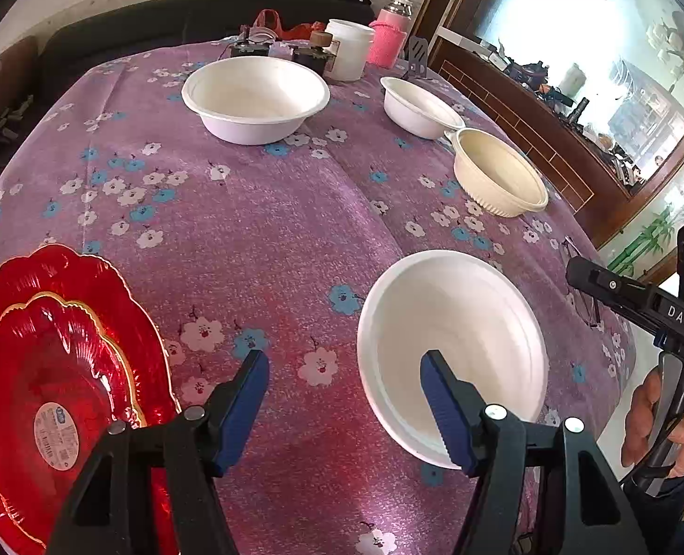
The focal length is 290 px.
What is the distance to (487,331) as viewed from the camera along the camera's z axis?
0.182 m

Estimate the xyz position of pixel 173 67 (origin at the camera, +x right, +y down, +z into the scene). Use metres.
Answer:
(-0.301, -0.374, 0.343)

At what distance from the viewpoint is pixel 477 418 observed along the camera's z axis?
0.067 metres

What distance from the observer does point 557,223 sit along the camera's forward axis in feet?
1.192

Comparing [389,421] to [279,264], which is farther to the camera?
[279,264]

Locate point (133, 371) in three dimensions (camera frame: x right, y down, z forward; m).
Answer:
(-0.101, 0.045, 0.107)

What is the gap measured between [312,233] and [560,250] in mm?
356

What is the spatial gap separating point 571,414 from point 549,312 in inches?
4.55

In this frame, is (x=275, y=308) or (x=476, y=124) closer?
(x=275, y=308)

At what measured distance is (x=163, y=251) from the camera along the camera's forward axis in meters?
0.178

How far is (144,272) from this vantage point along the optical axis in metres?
0.166

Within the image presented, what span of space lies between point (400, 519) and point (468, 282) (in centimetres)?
16.0

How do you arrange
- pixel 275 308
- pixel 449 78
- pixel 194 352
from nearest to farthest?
1. pixel 194 352
2. pixel 275 308
3. pixel 449 78

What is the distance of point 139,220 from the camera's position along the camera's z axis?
0.606 ft

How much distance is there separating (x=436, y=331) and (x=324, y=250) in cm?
10.0

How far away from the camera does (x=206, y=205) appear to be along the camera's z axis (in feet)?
0.684

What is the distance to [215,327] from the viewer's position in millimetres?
163

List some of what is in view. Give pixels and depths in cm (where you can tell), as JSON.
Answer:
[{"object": "bench", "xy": [276, 226], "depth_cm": 21.5}, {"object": "cream bowl", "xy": [497, 179]}]
